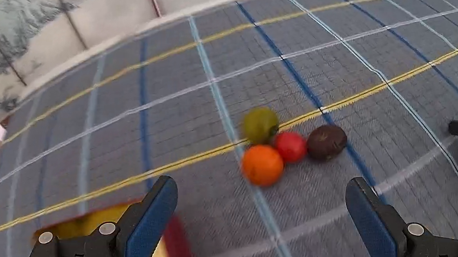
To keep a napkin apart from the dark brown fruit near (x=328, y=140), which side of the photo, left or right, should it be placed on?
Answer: left
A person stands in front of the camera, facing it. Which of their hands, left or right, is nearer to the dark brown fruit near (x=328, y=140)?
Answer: left
